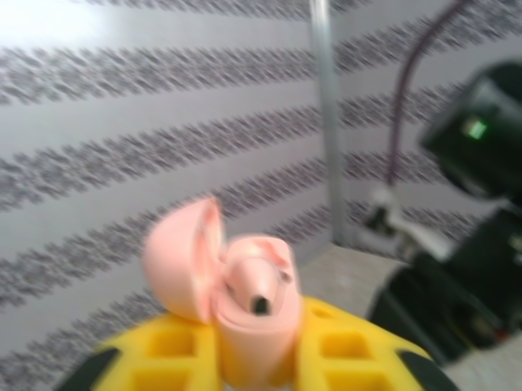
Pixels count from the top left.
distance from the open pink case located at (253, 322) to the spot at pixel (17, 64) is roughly 52 cm
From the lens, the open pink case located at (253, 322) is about 7 cm away.
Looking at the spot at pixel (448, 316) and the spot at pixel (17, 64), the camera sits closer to the spot at pixel (448, 316).
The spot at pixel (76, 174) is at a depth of 48 cm.
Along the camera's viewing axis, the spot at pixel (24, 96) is 43 cm out.
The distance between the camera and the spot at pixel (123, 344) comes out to 6 cm.
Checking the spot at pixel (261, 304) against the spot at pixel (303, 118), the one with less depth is the spot at pixel (261, 304).
